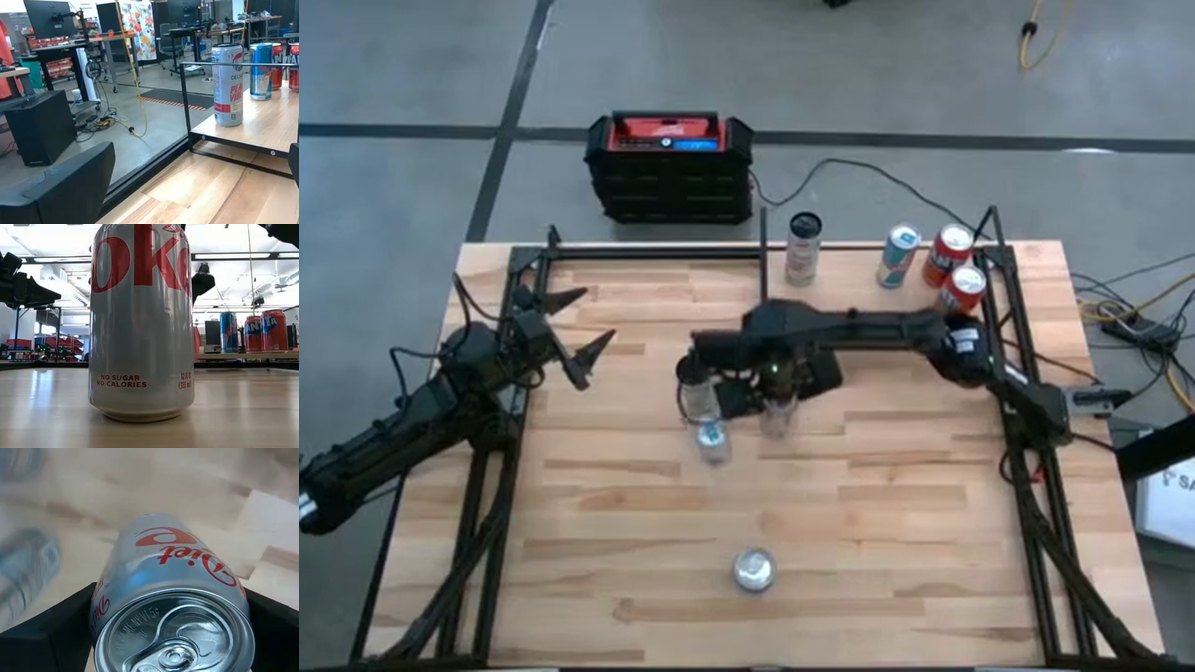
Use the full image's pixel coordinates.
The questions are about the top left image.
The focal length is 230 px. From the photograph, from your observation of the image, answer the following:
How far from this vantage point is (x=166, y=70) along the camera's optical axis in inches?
216.14

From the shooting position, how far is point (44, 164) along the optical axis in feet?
7.009

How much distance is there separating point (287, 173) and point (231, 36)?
13.836 ft

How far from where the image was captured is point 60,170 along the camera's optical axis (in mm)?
79

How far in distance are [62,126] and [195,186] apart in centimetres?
223.5

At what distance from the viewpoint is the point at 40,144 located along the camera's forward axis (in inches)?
80.89

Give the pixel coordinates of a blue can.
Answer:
[261,70]

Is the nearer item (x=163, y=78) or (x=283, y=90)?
(x=283, y=90)

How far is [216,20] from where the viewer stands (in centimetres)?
423.2

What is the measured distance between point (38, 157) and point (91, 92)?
147.1cm

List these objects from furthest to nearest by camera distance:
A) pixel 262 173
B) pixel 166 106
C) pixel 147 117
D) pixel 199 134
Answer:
pixel 166 106 > pixel 147 117 > pixel 199 134 > pixel 262 173

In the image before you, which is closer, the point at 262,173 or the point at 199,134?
the point at 262,173

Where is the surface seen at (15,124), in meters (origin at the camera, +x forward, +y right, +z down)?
(1.998, -1.049, 0.097)

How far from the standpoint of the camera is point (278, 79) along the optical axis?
1.949 ft

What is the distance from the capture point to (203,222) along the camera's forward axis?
29.2 centimetres

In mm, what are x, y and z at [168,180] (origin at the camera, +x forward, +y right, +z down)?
(389, 33, 114)

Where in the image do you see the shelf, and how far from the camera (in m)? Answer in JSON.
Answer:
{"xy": [265, 126], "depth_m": 0.413}

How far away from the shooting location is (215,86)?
42.9 centimetres

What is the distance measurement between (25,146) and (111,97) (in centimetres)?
204.8
